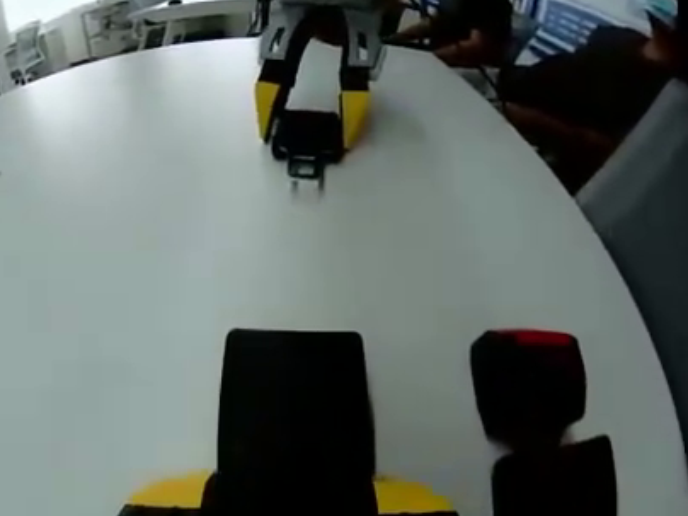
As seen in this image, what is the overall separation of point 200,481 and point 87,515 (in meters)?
0.066

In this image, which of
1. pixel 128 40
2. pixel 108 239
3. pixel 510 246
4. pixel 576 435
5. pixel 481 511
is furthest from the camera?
pixel 128 40

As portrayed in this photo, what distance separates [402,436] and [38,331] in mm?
189

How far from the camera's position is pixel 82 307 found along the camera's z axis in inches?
5.94

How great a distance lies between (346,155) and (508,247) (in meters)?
0.135

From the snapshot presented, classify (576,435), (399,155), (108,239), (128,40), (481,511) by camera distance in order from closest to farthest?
(481,511) → (576,435) → (108,239) → (399,155) → (128,40)

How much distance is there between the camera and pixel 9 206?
7.93 inches

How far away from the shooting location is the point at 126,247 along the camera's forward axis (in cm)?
18.2

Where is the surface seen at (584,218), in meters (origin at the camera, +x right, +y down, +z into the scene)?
(0.219, -0.042, 0.272)

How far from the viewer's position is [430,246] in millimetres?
210

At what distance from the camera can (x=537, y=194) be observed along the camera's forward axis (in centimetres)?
27.8

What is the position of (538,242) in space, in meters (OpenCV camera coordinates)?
(0.141, -0.015, 0.232)

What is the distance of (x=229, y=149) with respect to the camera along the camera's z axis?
0.262 metres

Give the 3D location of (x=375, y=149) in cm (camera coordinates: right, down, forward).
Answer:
(2.7, -8.8, 28.3)

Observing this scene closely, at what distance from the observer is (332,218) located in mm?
216

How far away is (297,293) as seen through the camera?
0.175 meters

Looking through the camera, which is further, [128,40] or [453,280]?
[128,40]

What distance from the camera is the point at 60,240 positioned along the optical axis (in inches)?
7.12

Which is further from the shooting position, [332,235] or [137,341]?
[332,235]

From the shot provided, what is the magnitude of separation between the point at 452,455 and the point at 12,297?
0.252m

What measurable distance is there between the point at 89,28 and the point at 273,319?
442.6 cm

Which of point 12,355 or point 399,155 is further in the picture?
point 399,155

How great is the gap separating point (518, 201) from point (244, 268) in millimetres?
215
